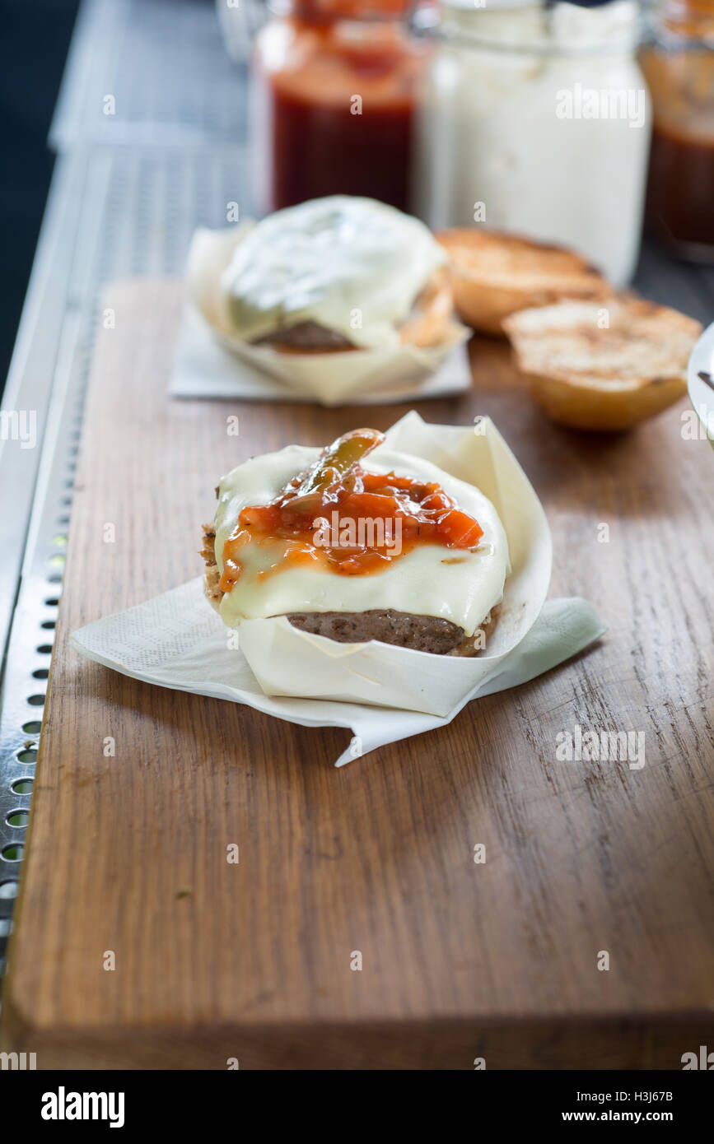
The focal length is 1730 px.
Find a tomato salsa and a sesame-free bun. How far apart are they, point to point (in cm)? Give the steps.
Tomato salsa: pixel (349, 516), depth ≈ 63.8 cm
Sesame-free bun: pixel (602, 360), depth ≈ 82.5 cm
Offset in the image plane ≈ 14.4 cm
Depth offset = 82.5 - 63.8 = 18.7 cm
Total distance = √(offset in the image plane² + depth offset²) = √(14.4² + 18.7²) = 23.6 cm
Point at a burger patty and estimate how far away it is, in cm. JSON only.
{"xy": [370, 620], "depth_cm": 62.7}
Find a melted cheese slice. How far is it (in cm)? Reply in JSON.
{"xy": [385, 589], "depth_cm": 62.5}
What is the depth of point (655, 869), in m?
0.58
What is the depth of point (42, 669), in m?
0.66
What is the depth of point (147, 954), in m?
0.55
